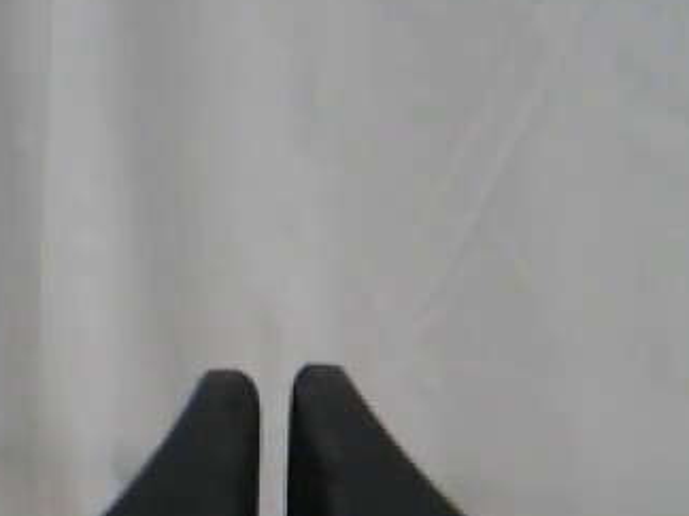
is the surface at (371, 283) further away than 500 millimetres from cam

Yes

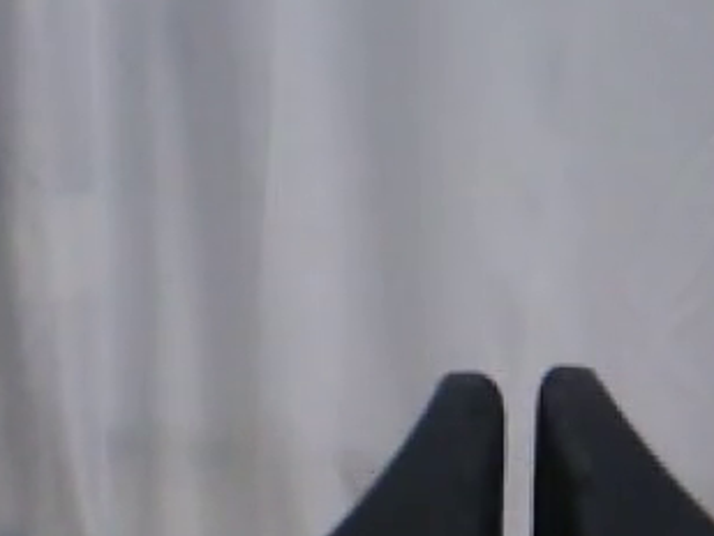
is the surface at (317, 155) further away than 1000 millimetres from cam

No

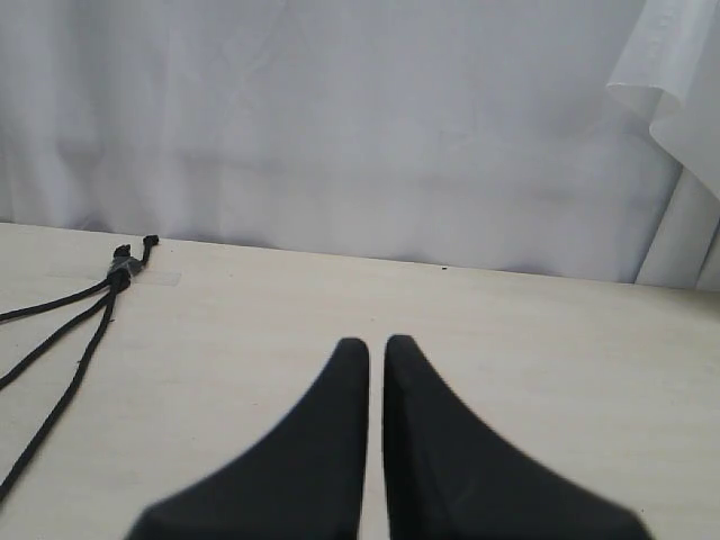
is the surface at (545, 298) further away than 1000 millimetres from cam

No

